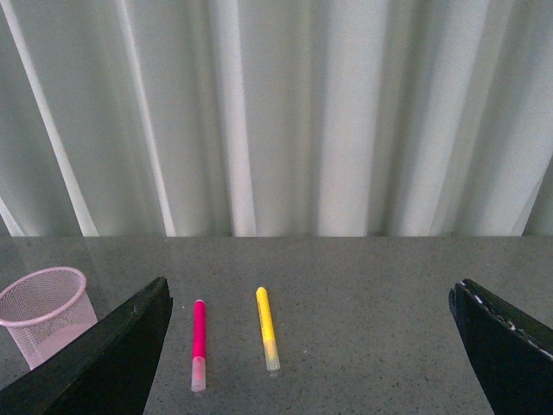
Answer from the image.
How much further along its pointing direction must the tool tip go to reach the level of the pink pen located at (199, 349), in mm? 201 millimeters
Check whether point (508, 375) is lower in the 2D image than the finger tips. Yes
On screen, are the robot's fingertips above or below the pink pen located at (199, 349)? Above
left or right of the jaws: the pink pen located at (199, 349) Left
